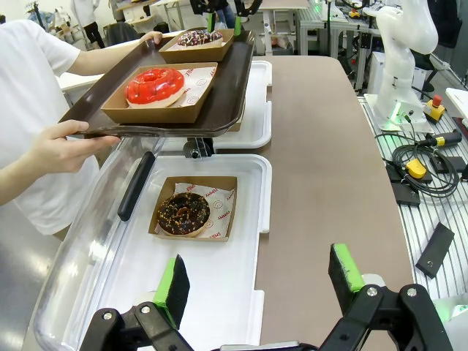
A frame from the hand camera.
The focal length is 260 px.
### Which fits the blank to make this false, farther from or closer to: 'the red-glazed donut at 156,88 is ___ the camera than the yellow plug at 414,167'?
farther from

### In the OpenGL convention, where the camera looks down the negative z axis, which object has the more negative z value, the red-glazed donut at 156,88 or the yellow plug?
the yellow plug

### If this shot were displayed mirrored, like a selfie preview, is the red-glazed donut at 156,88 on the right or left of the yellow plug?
right

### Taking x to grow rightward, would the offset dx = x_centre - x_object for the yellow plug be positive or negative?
negative

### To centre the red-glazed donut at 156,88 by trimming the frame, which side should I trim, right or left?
right

